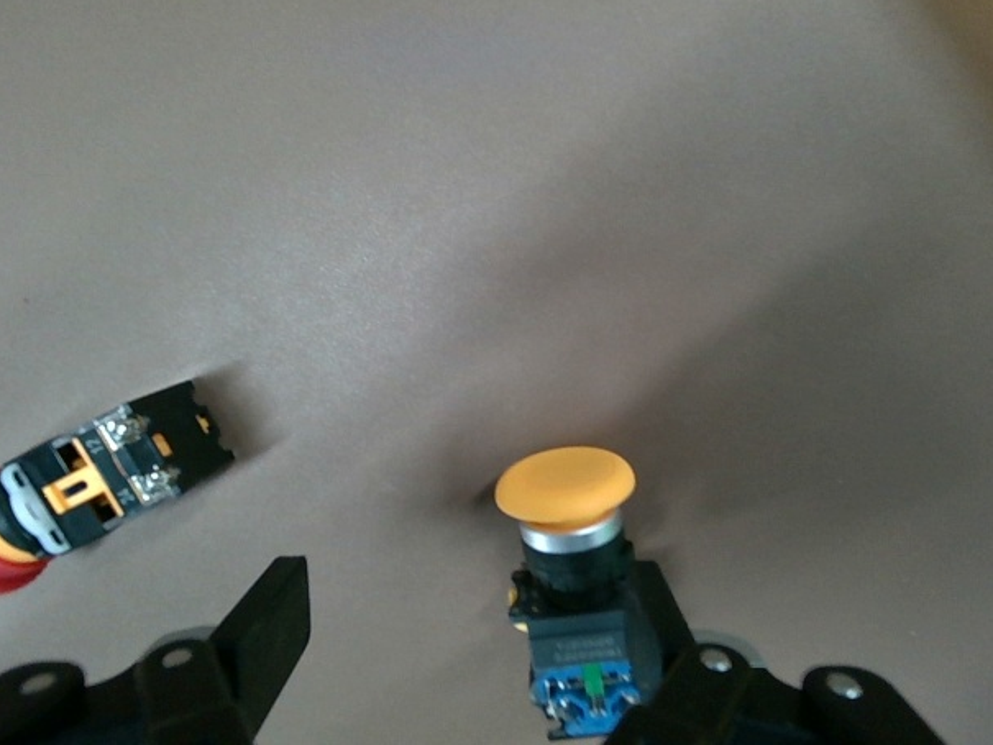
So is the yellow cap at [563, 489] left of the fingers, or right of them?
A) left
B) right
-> B) right
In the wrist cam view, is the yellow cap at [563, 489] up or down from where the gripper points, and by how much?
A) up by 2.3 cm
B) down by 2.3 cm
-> A) up by 2.3 cm
